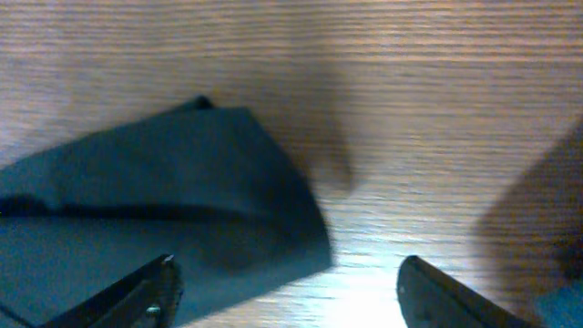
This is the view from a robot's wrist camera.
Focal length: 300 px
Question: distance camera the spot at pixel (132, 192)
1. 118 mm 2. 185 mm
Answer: 1.

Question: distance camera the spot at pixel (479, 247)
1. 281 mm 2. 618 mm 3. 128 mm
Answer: 3.

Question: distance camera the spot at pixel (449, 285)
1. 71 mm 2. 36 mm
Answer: 1.

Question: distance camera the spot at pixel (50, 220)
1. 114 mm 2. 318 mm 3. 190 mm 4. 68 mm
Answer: 1.

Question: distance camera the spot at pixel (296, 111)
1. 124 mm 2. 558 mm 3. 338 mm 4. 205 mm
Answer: 1.

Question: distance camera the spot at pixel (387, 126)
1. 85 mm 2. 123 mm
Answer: 2.

